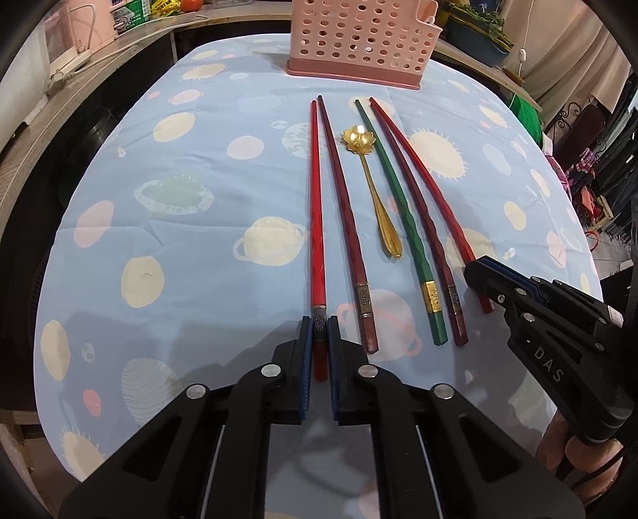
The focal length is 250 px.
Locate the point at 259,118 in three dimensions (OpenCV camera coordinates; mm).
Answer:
(-55, -128, 193)

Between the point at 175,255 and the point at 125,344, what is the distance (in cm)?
6.6

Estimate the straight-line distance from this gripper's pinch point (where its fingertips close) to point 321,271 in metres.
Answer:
0.029

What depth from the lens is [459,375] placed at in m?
0.123

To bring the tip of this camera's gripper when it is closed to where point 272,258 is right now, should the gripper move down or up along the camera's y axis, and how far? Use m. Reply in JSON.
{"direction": "up", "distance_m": 0.035}

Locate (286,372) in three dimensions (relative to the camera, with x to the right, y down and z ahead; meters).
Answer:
(-0.012, 0.041, 0.081)

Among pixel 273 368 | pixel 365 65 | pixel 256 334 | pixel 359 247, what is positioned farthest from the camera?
pixel 365 65

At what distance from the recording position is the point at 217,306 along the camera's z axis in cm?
12.6

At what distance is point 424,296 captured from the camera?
0.141 meters

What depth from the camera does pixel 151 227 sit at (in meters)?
0.139

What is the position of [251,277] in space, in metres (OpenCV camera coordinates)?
(-0.039, 0.010, 0.135)

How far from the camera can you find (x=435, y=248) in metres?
0.155

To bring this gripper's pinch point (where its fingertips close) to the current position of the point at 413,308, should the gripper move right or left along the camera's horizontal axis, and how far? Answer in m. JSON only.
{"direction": "right", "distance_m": 0.057}

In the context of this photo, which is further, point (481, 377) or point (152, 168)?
point (152, 168)

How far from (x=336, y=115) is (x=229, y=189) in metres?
0.128

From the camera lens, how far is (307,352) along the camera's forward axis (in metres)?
0.092

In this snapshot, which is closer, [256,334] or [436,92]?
[256,334]

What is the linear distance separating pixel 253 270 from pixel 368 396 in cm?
9.4

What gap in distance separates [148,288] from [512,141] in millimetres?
471

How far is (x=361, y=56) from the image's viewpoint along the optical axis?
0.717 ft

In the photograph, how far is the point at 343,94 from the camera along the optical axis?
226mm

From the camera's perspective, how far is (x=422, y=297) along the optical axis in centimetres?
14.2

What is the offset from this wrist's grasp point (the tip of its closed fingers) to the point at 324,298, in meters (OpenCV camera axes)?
(0.003, -0.013, 0.003)

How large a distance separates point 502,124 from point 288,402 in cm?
46.7

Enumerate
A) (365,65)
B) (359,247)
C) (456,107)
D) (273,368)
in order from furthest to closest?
(456,107), (365,65), (359,247), (273,368)

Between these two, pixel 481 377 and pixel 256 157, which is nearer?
pixel 481 377

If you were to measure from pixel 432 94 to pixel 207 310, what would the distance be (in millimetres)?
370
